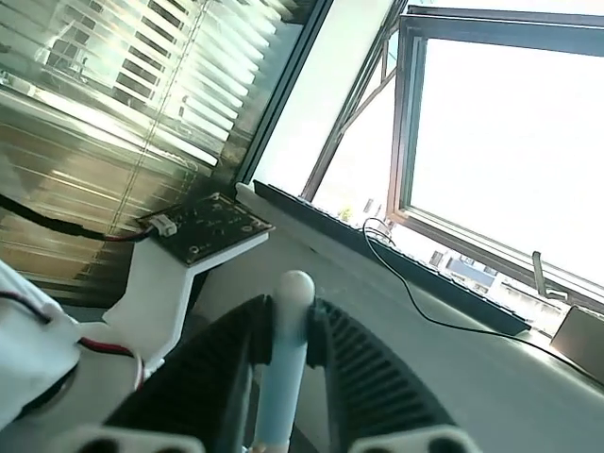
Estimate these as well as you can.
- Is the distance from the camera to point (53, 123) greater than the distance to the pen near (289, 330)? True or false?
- True
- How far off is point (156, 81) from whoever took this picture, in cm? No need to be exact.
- 66 cm
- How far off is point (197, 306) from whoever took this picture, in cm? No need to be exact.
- 79 cm
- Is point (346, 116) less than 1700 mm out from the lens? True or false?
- True
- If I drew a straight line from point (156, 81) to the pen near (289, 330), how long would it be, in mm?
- 633 mm
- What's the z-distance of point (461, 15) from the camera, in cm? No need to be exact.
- 82 cm
